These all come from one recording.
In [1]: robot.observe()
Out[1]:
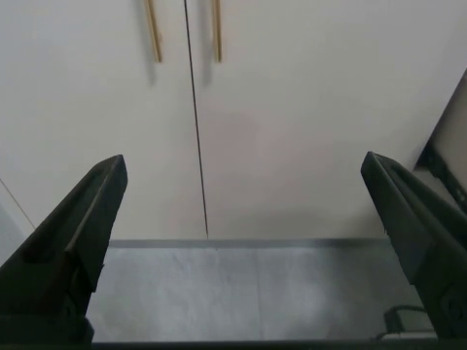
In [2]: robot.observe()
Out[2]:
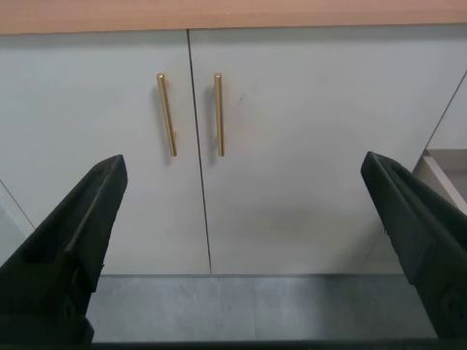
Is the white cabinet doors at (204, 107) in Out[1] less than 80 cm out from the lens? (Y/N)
Y

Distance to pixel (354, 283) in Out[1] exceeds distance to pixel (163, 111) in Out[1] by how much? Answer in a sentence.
The range offset of pixel (354, 283) in Out[1] beyond pixel (163, 111) in Out[1] is 27.1 cm.

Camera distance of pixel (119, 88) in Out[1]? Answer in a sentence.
From the lens, pixel (119, 88) in Out[1] is about 43.7 cm away.

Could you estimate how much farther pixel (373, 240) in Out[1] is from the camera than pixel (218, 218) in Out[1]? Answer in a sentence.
Subtracting the depth of pixel (218, 218) in Out[1] from that of pixel (373, 240) in Out[1] gives 14.7 cm.

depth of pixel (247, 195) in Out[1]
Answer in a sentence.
Seen from the camera, pixel (247, 195) in Out[1] lies at a depth of 59.5 cm.

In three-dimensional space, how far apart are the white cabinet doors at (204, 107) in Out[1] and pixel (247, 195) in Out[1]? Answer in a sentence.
From the white cabinet doors at (204, 107) in Out[1] to pixel (247, 195) in Out[1] it is 20.1 cm.

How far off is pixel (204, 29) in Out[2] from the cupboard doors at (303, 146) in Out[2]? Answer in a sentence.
distance from the cupboard doors at (303, 146) in Out[2] to pixel (204, 29) in Out[2] is roughly 25.6 cm

